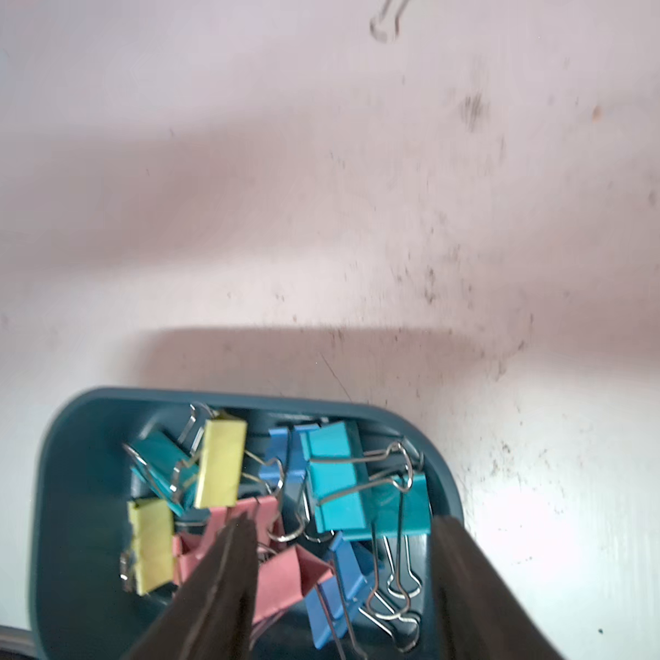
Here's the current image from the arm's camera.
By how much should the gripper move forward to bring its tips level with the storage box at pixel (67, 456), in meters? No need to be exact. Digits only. 0.12
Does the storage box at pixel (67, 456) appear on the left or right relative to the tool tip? left
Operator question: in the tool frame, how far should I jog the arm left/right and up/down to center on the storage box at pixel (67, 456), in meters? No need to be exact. 0.19 to the left, then 0.09 down
